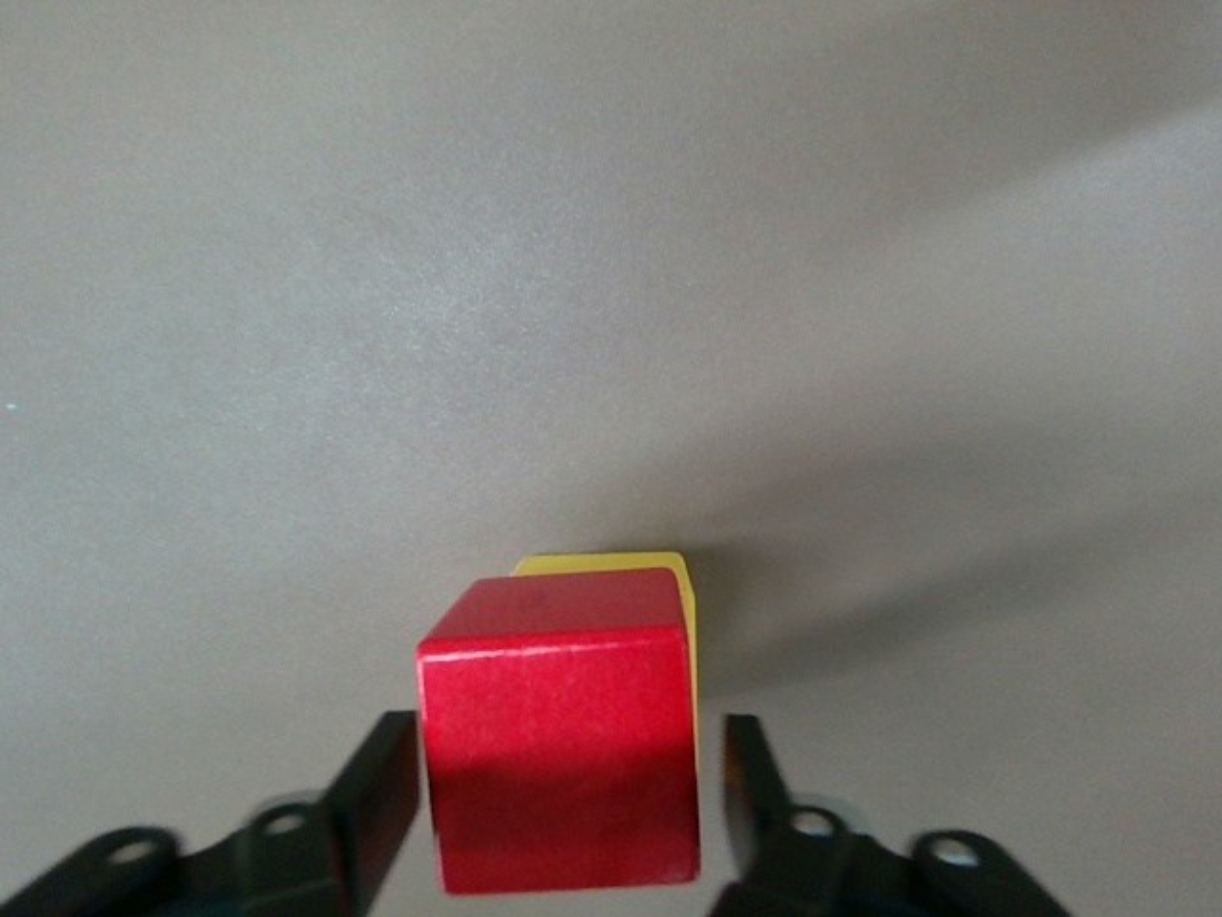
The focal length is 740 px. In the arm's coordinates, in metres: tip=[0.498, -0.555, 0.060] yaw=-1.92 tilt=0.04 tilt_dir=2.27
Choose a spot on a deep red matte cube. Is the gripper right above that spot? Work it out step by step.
Deep red matte cube: at (554, 677)
Spot straight below the gripper: (570, 746)
Gap right in the picture ≈ 0.000 m
Gap up in the picture ≈ 0.029 m
Picture right, in the arm's axes = (cos(yaw), sin(yaw)) = (cos(-1.92), sin(-1.92)) = (-0.342, -0.940)
Picture up, in the arm's axes = (-sin(yaw), cos(yaw)) = (0.940, -0.342)
Move = gap right × picture right + gap up × picture up = 0.000 × (-0.342, -0.940) + 0.029 × (0.940, -0.342) = (0.027, -0.010) m
Goal = tip + move = (0.498, -0.555) + (0.027, -0.010) = (0.525, -0.565) m
Length of the move = √(0.027² + (-0.010)²) = 0.029 m
Lined up (within 0.02 m)? 0.029 ≥ 0.02, so no
